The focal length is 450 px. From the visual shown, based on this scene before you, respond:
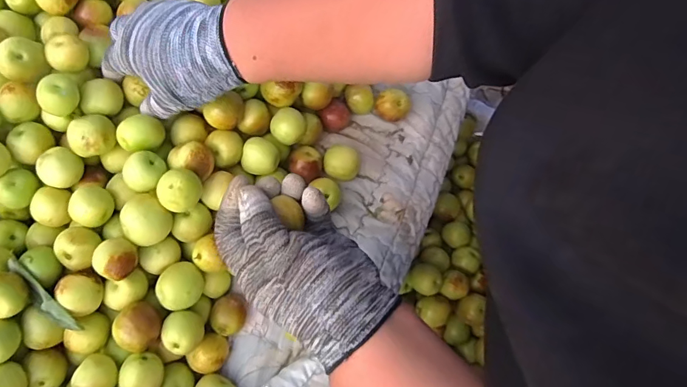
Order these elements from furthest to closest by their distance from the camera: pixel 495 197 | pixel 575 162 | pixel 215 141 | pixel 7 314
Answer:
pixel 215 141 > pixel 7 314 > pixel 495 197 > pixel 575 162

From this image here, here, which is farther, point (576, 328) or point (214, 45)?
point (214, 45)

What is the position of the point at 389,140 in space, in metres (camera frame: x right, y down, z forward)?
(0.047, -0.059, 0.495)

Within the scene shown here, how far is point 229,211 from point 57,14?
0.26 m

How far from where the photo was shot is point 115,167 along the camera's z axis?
39.7 cm

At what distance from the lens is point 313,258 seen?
0.29 metres

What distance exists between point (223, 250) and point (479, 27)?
231mm

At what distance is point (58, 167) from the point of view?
360 mm

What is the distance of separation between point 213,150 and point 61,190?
137 mm

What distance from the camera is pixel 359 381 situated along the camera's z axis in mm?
282

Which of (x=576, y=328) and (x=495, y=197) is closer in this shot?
(x=576, y=328)

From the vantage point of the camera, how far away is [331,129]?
0.48m

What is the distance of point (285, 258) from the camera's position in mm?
292

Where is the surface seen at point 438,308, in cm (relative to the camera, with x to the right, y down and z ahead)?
(11.3, 14.0, 58.9)

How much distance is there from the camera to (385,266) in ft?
1.46

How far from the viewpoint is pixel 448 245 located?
2.109 feet

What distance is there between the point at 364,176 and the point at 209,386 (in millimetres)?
246

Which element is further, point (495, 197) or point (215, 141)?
point (215, 141)

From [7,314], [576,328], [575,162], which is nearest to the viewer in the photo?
[576,328]

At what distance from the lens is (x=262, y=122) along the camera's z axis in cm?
42.9

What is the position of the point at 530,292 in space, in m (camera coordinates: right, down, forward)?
(0.090, 0.048, 0.240)

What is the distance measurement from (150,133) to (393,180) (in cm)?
24.5

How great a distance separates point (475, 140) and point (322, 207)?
440 mm
